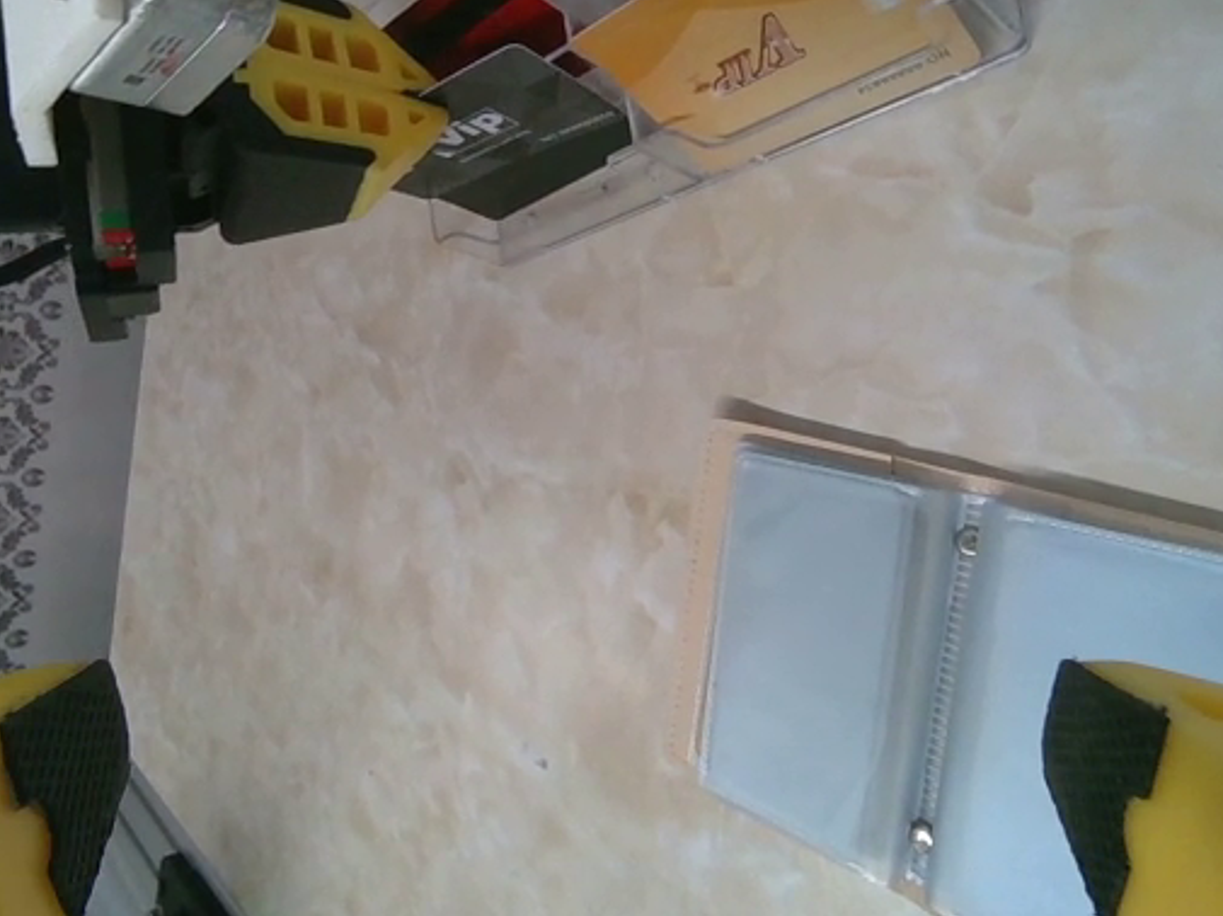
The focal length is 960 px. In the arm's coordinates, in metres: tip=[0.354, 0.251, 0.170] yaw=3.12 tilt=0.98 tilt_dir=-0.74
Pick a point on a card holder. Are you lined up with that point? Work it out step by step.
Card holder: pixel (885, 616)
Spot straight below the gripper: (1128, 584)
Error right in the image ≈ -0.054 m
Error up in the image ≈ -0.012 m
Image right, in the arm's axes = (cos(yaw), sin(yaw)) = (cos(3.12), sin(3.12)) = (-1.000, 0.022)
Image up, in the arm's axes = (-sin(yaw), cos(yaw)) = (-0.022, -1.000)
Move = error right · image right + error up · image up = -0.054 · (-1.000, 0.022) + (-0.012) · (-0.022, -1.000) = (0.054, 0.011) m
Target = tip + move = (0.354, 0.251) + (0.054, 0.011) = (0.408, 0.262) m
Distance to move = √(0.054² + 0.011²) = 0.055 m
Lined up (within 0.02 m)? 0.055 ≥ 0.02, so no
